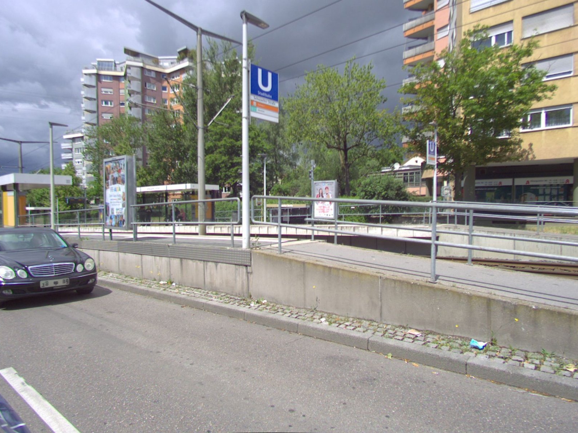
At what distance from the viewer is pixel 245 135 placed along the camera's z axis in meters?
6.11

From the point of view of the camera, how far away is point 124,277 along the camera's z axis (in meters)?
8.84

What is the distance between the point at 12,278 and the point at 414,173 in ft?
187

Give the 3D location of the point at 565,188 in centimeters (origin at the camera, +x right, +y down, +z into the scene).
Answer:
(1814, -182, 2447)

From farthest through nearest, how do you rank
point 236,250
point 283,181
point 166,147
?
1. point 283,181
2. point 166,147
3. point 236,250

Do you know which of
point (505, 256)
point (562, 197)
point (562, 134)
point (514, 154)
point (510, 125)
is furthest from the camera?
point (562, 197)

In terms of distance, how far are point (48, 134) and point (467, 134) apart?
792 inches

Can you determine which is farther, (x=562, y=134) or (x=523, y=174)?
(x=523, y=174)

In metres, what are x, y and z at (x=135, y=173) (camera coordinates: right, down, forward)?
(-3.87, -1.06, 8.91)

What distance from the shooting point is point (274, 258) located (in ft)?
18.5

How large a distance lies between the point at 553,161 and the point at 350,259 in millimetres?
24570

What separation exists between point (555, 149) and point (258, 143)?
33.8m

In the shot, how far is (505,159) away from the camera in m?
20.5

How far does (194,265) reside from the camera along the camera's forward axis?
6.94 m

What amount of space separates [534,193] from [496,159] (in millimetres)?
6889

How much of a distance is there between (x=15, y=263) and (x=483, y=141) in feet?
70.5

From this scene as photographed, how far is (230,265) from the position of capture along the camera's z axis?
20.6ft

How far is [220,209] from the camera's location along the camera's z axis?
3804 centimetres

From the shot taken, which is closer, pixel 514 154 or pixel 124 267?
pixel 124 267

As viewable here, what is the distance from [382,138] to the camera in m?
30.0

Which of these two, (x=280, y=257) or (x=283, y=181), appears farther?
(x=283, y=181)

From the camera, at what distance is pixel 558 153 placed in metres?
21.3

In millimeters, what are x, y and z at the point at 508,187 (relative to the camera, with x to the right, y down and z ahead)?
(15593, -1992, 26391)
